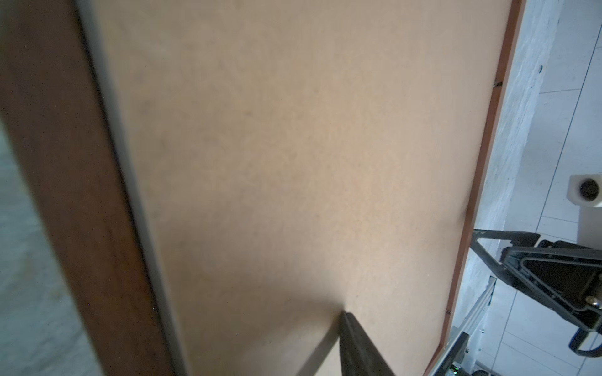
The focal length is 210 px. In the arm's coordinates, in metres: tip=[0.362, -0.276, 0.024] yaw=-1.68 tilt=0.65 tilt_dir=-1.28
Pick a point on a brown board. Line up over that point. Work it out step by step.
Brown board: pixel (304, 115)
Where the gripper would land: (290, 319)
Offset right in the picture ≈ -0.008 m (measured in the arm's xy plane; from this camera angle, the point appears right of the landing spot)
Offset up in the picture ≈ 0.079 m
Picture right, in the arm's axes = (cos(yaw), sin(yaw)) = (cos(-1.68), sin(-1.68)) = (-0.109, -0.994)
Picture up, in the arm's axes = (-sin(yaw), cos(yaw)) = (0.994, -0.109)
Move = offset right * picture right + offset up * picture up = -0.008 * (-0.109, -0.994) + 0.079 * (0.994, -0.109) = (0.079, -0.001) m
New position = tip + move = (0.362, -0.276) + (0.079, -0.001) = (0.441, -0.277) m
Length of the move = sqrt(0.079^2 + (-0.001)^2) = 0.079 m
Lined up before the move (within 0.02 m)? 0.079 >= 0.02, so no
